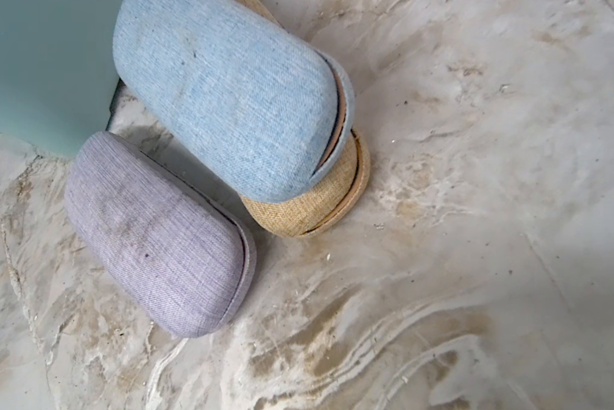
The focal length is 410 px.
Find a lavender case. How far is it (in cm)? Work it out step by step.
Pixel: (156, 233)
Edge pixels: (122, 287), (189, 185)
Size in pixels = √((189 − 122)² + (287 − 185)²) = 122 px
True size ≈ 6.0 cm
Distance = focal length × true size ÷ size in pixels = 410 × 6.0 ÷ 122 = 20.2 cm
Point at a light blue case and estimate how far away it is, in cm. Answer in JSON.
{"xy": [226, 81], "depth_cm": 16.2}
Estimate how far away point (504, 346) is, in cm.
15.5
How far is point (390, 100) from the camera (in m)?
0.200
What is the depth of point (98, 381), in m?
0.252
